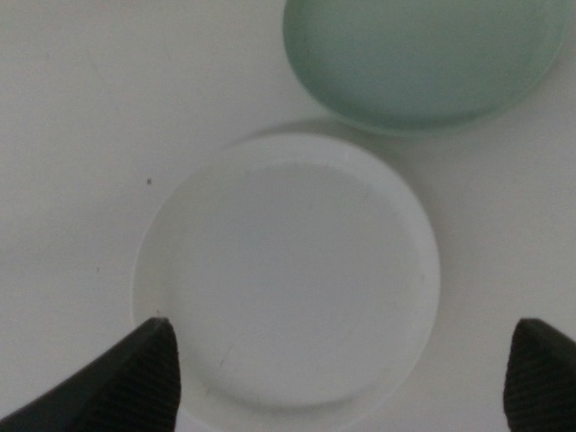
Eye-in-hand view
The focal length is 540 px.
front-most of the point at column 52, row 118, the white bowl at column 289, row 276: white bowl at column 289, row 276
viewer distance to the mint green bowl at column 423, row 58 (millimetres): 357
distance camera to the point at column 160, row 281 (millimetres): 353
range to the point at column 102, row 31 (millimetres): 423
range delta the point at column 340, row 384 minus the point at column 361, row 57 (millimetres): -54
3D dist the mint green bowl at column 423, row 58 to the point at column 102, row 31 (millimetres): 243
